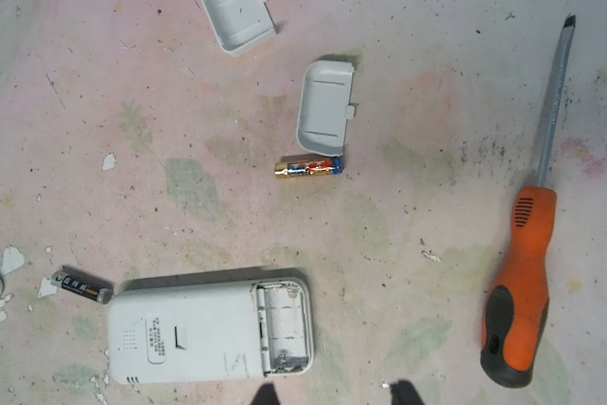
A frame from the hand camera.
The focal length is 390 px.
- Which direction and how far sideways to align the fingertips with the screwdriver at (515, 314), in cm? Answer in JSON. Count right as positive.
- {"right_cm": 9.8}
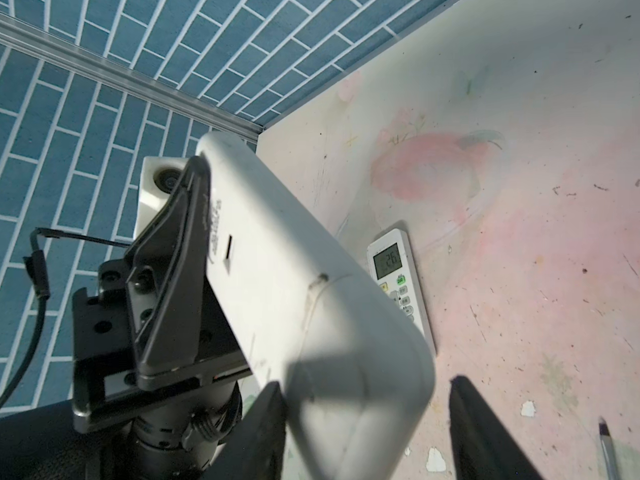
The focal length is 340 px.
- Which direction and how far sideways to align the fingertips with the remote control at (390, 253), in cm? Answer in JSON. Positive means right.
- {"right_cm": 3.4}
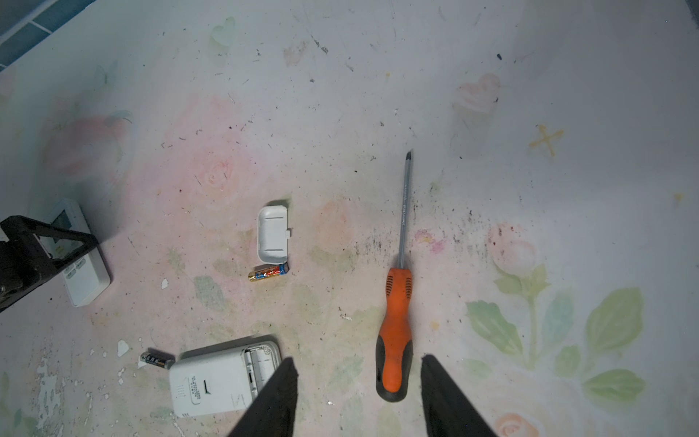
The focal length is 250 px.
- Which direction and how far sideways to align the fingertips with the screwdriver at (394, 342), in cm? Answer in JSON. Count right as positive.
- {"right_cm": 3.4}
